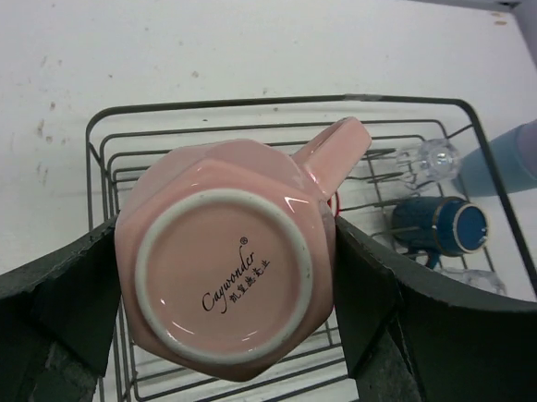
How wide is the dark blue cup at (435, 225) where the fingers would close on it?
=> 0.060m
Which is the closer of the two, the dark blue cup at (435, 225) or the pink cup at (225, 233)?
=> the pink cup
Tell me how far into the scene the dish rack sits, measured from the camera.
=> 0.392m
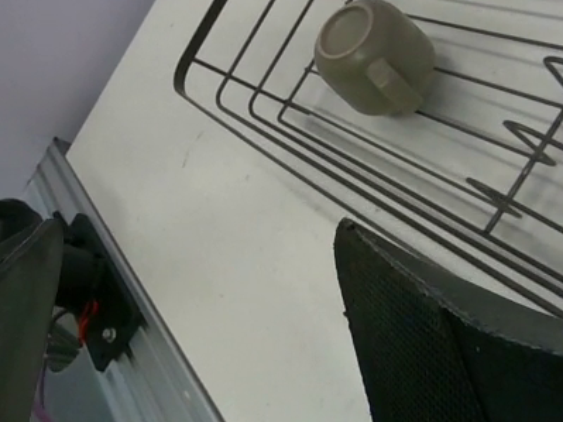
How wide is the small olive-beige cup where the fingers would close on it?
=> 0.078m
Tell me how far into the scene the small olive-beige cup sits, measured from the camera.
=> 0.327m
